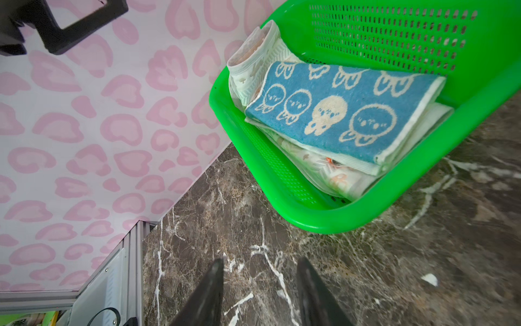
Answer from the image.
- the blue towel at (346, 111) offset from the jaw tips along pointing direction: 187 millimeters
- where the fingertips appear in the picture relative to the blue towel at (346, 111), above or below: Below
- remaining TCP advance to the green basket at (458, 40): 154 millimeters
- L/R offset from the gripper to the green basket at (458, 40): Right 205 millimeters
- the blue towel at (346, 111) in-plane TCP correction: Right 121 millimeters, then up 35 millimeters
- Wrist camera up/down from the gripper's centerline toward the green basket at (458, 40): Up
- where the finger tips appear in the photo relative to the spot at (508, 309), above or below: Above
